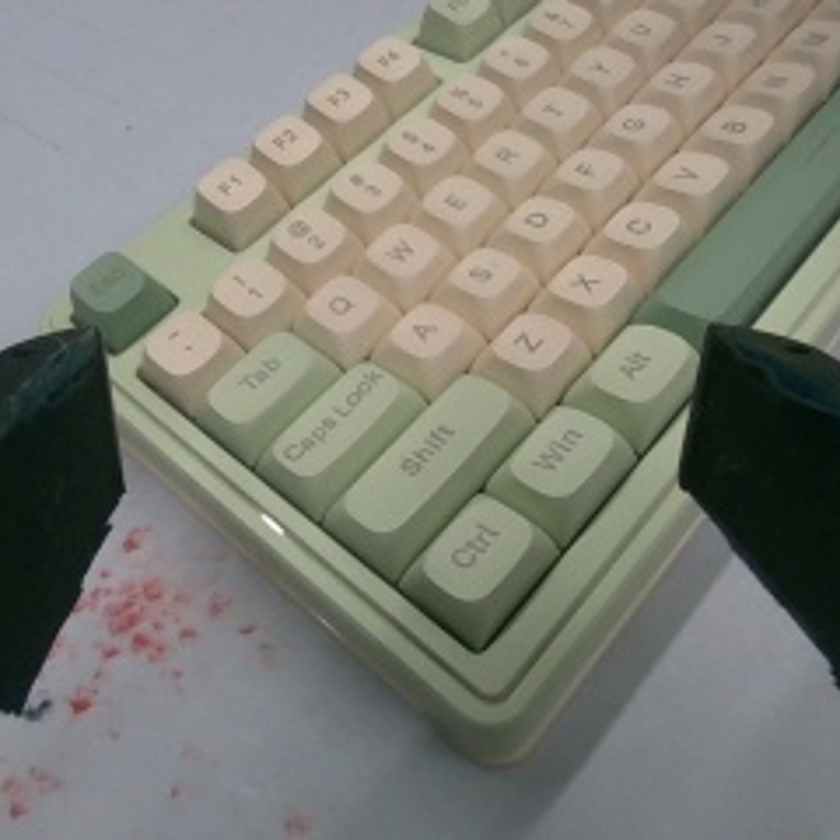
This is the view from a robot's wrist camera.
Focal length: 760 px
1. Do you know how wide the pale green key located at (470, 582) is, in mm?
21 mm
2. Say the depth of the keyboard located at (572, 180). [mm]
169 mm
